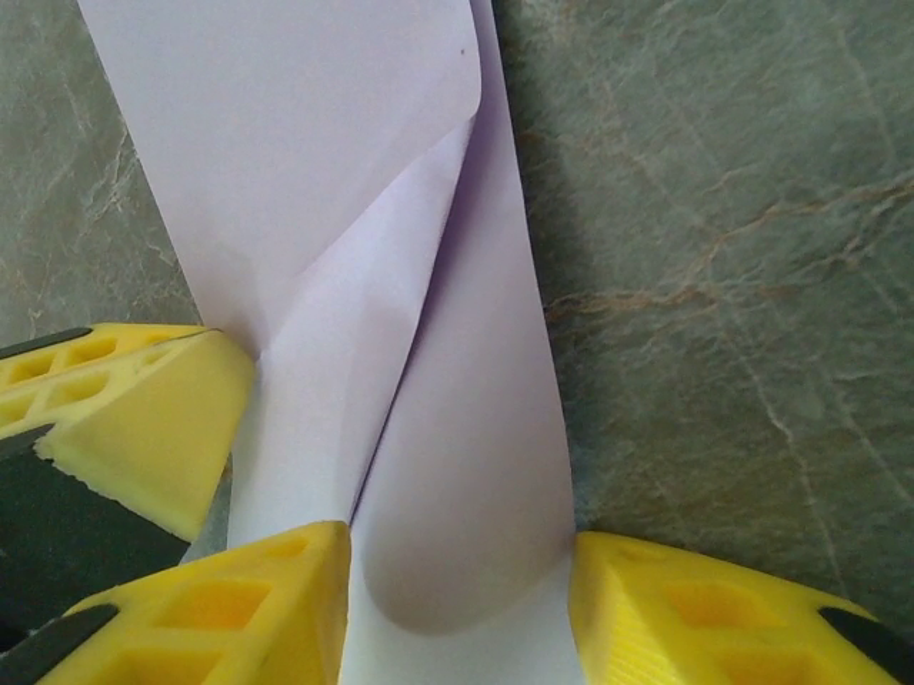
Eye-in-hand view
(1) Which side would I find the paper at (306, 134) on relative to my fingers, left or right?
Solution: Left
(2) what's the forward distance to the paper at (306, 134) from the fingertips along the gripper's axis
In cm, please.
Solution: 4.6 cm
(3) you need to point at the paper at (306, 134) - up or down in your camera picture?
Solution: Up
